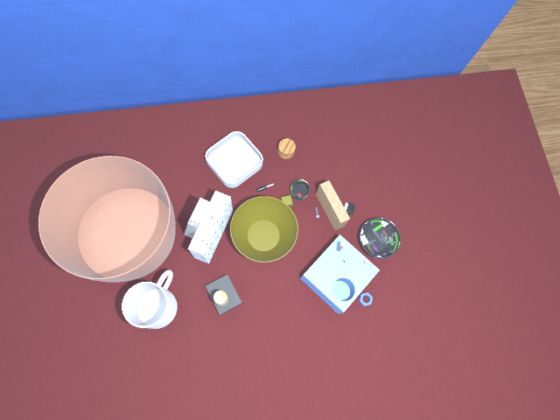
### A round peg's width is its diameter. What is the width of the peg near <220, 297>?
~26 mm

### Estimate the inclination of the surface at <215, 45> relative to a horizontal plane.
~90°

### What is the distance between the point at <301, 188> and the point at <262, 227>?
~131 mm

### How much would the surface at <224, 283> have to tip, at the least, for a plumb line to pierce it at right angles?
~0°

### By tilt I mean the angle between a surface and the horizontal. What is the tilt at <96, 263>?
~0°

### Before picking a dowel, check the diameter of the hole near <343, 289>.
~47 mm

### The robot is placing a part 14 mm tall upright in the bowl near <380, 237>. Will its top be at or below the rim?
yes

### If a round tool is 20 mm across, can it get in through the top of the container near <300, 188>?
yes

